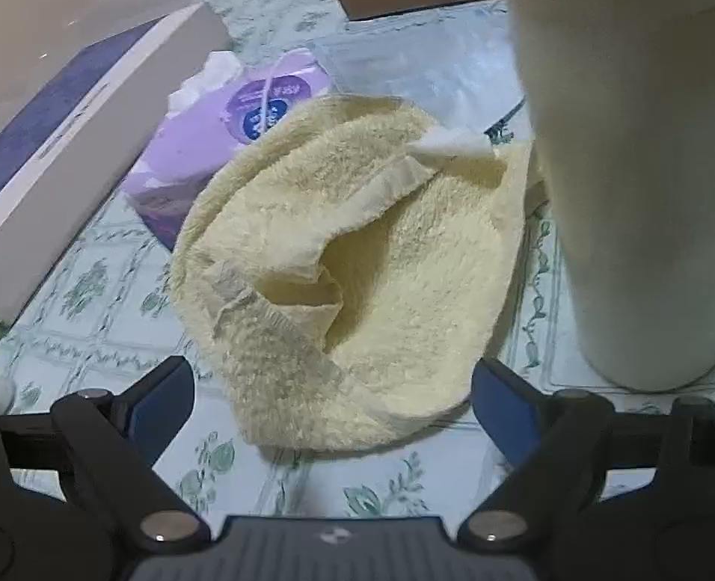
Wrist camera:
front-most of point (317, 402), point (565, 188) = point (565, 188)
d(point (317, 402), point (162, 148)) (centimeters) = 17.3
farther of point (627, 28) and point (99, 228) = point (99, 228)
lens-to-point (511, 95) distance (centimeters) = 30.4
point (342, 466) z-depth (centimeters) = 21.3
range point (99, 228) to point (342, 466) (centimeters) = 30.2
straight-line distance point (627, 28) to point (565, 188) (centimeters) = 5.1
